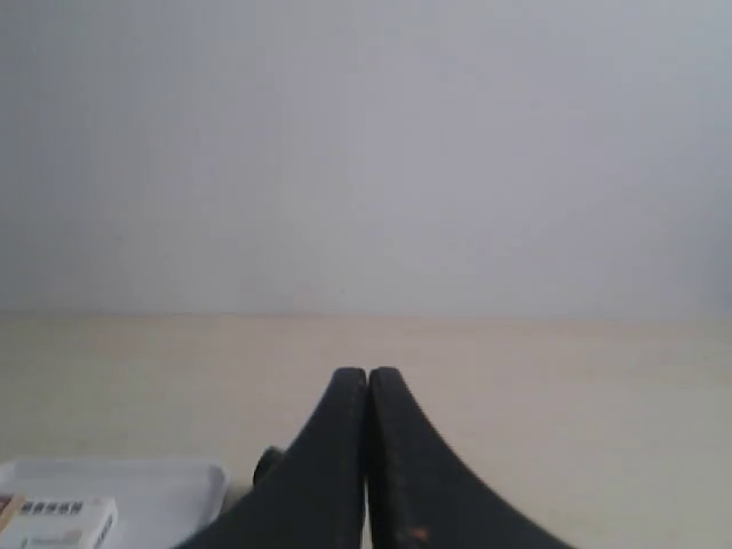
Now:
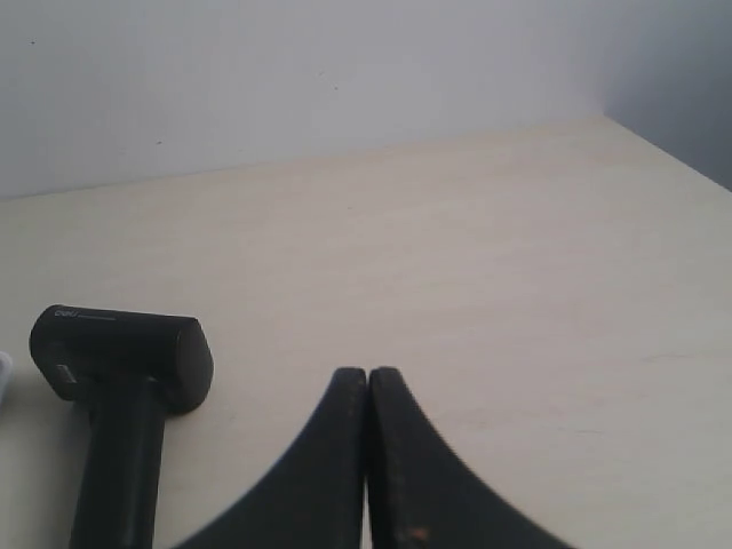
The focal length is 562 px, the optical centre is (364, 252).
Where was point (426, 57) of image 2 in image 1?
[579, 255]
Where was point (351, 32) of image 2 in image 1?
[516, 231]
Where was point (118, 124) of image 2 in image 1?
[325, 274]
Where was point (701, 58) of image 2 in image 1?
out of view
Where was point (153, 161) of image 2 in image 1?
[344, 303]
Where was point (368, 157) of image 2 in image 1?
[516, 328]
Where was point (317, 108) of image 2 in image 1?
[478, 281]
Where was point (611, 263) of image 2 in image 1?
[721, 491]
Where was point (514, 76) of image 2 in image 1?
[661, 278]
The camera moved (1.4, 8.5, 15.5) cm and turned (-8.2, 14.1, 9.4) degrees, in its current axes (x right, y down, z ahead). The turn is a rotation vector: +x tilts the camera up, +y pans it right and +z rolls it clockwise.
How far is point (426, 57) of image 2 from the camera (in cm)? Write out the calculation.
Same point in image 1: (579, 255)
Lens distortion: small
With the camera's turn undone = (579, 255) rotated by (8.2, -14.1, -9.4) degrees = (425, 154)
Disparity in y = 154 - 57 = 97 px
Pixels from centre = 154 - 252 = -98 px
Depth = (focal length * move down - pixels from centre * move ahead) / disparity = (562 * 8.5 - (-98) * 15.5) / 97 = (4777 - (-1519)) / 97 = 6296 / 97 = 64.9 cm
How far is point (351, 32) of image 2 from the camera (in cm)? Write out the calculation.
Same point in image 1: (516, 231)
Lens distortion: small
With the camera's turn undone = (516, 231) rotated by (8.2, -14.1, -9.4) degrees = (364, 138)
Disparity in y = 138 - 32 = 106 px
Pixels from centre = 138 - 252 = -114 px
Depth = (focal length * move down - pixels from centre * move ahead) / disparity = (562 * 8.5 - (-114) * 15.5) / 106 = (4777 - (-1767)) / 106 = 6544 / 106 = 61.7 cm
